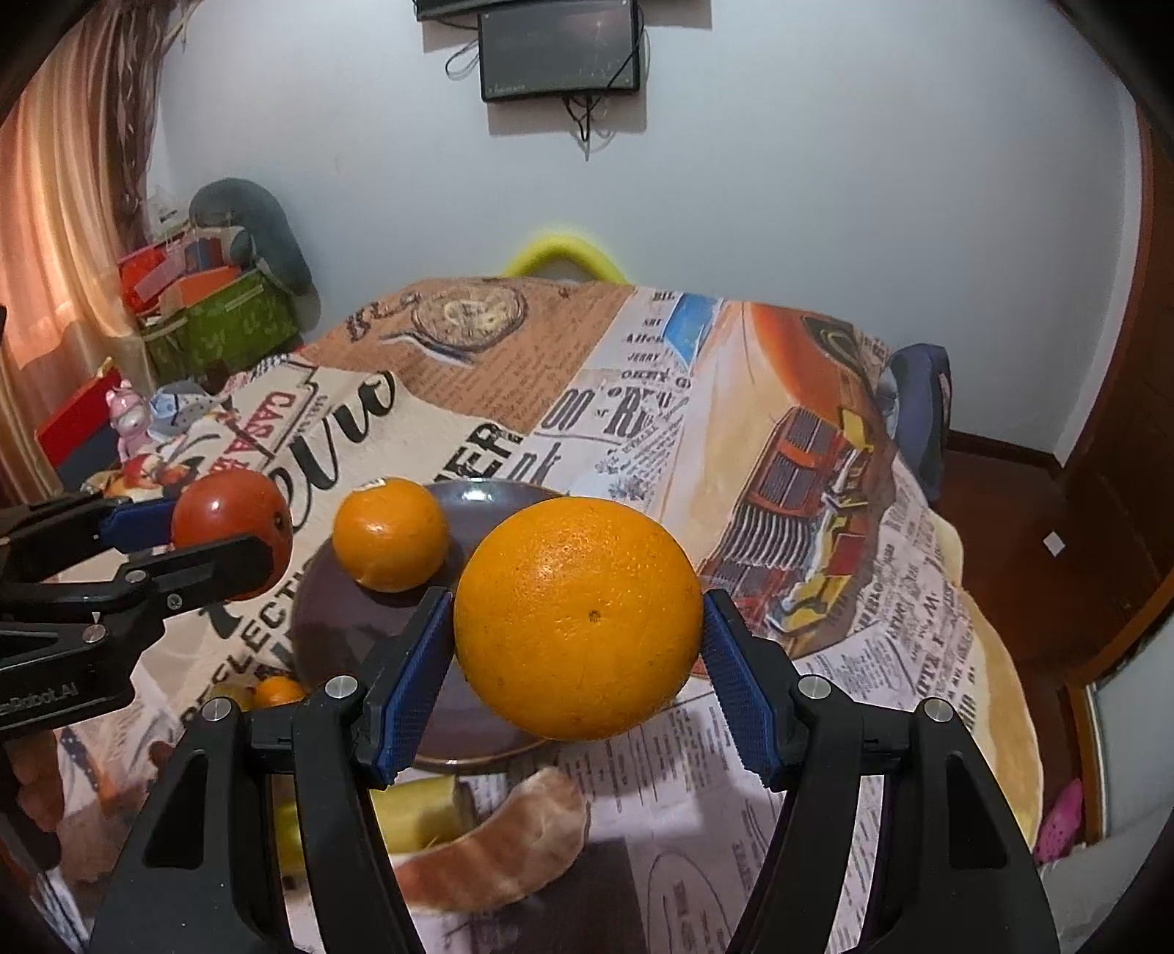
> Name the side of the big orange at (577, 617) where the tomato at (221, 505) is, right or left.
left
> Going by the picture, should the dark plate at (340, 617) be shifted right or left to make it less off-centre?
right
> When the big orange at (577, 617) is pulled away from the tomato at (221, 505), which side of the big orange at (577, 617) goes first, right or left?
right
